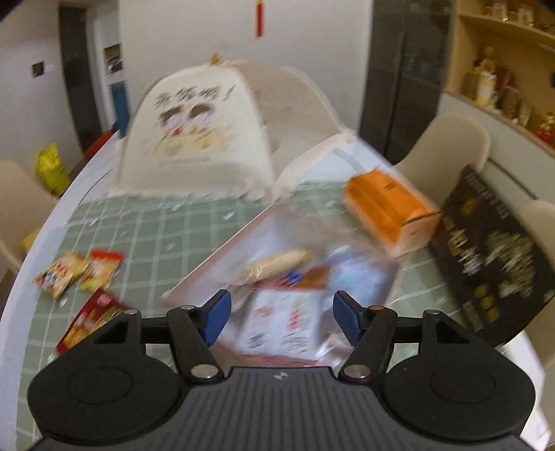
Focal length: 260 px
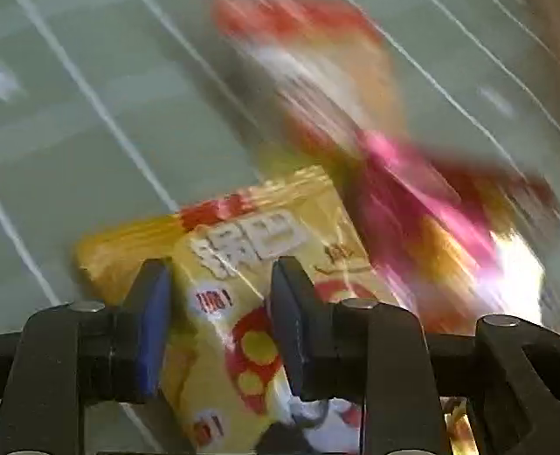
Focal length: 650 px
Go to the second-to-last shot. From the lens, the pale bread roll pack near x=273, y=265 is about 33 centimetres away.
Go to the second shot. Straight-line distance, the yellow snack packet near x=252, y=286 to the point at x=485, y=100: 18 centimetres.
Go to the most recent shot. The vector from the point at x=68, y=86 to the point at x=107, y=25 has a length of 3 centimetres.
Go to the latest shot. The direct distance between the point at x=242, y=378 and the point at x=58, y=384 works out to 7 centimetres.
